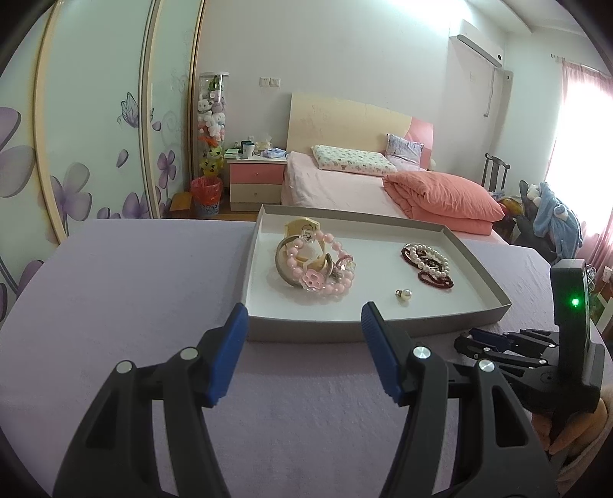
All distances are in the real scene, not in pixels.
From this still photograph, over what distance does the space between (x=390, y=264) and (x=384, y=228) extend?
8.2cm

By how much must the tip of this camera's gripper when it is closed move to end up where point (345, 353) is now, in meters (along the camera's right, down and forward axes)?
(0.036, 0.058, 0.064)

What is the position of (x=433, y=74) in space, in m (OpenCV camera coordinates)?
(1.344, -1.841, 1.677)

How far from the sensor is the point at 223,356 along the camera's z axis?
0.078 m

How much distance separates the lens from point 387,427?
136 millimetres

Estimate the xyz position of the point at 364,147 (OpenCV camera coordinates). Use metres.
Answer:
(0.556, -0.966, 2.025)

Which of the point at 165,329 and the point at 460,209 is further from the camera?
the point at 460,209

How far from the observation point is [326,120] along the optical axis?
1.858 metres

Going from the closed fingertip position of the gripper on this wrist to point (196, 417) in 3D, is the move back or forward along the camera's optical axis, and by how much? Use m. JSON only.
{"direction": "back", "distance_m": 0.084}

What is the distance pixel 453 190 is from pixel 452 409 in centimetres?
127.4

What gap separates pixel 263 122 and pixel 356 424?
7.124 feet

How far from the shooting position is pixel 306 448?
0.121 m

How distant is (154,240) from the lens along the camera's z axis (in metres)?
0.292

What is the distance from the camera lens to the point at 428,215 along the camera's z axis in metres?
1.138

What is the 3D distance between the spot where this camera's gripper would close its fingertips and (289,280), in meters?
0.122

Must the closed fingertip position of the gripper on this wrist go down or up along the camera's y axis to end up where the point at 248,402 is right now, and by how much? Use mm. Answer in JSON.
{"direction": "down", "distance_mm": 80}

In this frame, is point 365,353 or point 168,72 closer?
point 365,353

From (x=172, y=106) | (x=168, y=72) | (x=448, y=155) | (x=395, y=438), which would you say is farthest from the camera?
(x=448, y=155)

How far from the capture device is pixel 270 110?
5.914 feet

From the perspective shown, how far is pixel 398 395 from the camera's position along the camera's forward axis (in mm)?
62

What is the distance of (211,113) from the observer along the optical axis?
1561 millimetres

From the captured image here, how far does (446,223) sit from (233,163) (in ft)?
5.104

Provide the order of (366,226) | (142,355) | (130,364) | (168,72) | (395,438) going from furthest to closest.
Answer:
(168,72), (366,226), (142,355), (395,438), (130,364)

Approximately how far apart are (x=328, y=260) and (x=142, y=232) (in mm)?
286

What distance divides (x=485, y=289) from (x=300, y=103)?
79.12 inches

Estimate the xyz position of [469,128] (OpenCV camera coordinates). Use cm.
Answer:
(198.4, -147.2, 204.7)
